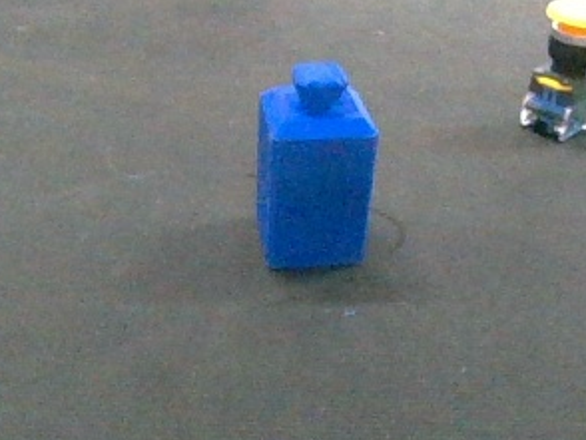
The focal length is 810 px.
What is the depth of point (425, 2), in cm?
72.1
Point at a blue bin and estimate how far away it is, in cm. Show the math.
Pixel: (317, 132)
Edges: (317, 62), (317, 267)
Apparent size = 267 − 62 = 205 px
Actual size ≈ 9.4 cm
Distance from the camera = focal length × actual size / apparent size = 810 × 9.4 / 205 = 37.1 cm
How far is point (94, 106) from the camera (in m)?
0.52
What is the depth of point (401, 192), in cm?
43.5
